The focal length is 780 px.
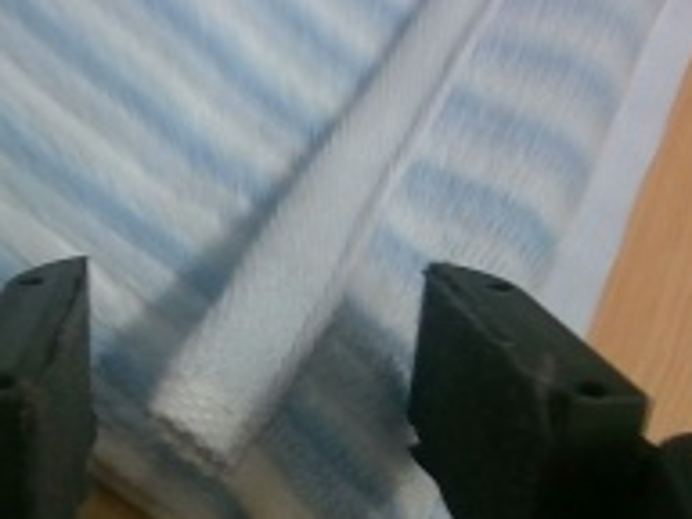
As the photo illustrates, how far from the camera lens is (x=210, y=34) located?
5.66 inches

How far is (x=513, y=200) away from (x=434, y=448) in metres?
0.064

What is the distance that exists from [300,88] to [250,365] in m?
0.068

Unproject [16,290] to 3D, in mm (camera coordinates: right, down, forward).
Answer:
(-38, 3, 84)

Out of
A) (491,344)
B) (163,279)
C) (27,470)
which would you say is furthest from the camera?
(163,279)

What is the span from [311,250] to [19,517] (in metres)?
0.059

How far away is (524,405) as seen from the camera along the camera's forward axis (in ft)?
0.260

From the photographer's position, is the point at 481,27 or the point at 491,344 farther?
the point at 481,27

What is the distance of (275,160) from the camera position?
0.134m

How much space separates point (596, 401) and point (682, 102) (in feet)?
0.499

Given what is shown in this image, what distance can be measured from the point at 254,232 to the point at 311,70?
0.143ft

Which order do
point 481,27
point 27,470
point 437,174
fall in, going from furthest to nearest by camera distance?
point 481,27 → point 437,174 → point 27,470

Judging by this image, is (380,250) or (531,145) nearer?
(380,250)

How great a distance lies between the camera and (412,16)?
170 mm

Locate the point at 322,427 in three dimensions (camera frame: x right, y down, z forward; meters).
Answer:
(-0.003, 0.022, 0.102)

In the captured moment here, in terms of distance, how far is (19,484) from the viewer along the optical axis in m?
0.064

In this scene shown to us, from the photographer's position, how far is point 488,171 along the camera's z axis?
149mm

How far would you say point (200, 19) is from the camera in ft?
0.472

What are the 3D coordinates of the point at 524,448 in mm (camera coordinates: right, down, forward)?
(17, 18, 79)

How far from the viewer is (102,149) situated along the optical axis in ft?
0.410

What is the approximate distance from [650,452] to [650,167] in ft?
0.421

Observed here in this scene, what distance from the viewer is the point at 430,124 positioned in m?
0.148

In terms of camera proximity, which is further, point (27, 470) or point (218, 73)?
point (218, 73)
